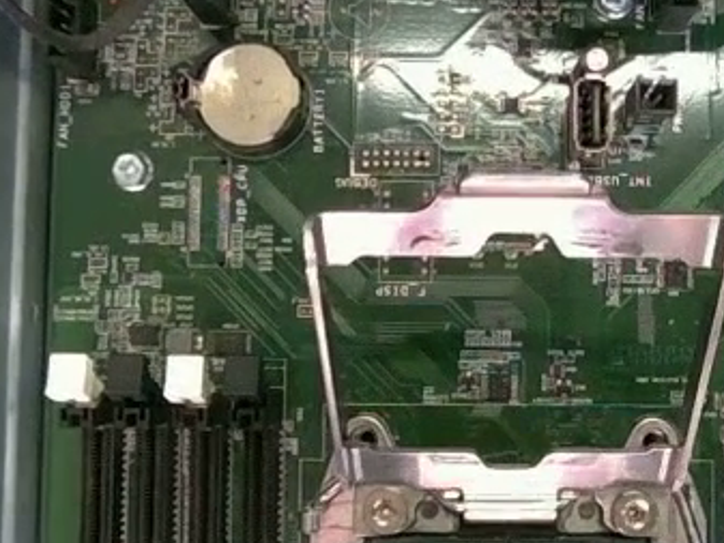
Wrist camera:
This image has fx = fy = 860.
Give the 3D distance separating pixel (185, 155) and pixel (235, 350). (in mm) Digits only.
40
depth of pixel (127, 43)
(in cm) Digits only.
17.8
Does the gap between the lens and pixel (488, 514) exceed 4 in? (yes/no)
yes
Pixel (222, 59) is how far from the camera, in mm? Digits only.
170
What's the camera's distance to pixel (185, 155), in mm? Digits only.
175
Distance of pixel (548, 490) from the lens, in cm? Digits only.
15.4
